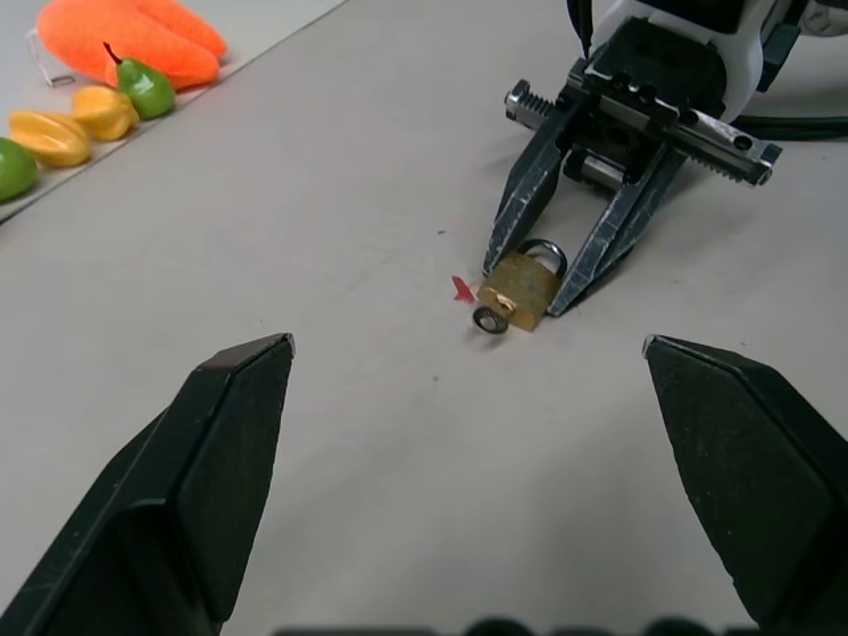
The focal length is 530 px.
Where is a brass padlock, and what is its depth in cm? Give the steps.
Location: (517, 294)
Edges: (492, 271), (547, 304)
Size in the image = sqrt((547 - 492)^2 + (304 - 271)^2) = 64 px
Physical size: about 2.2 cm
Depth = focal length * physical size / size in the image = 530 * 2.2 / 64 = 18.2 cm
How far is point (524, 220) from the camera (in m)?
0.197
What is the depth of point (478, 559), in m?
0.125
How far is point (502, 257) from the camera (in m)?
0.194
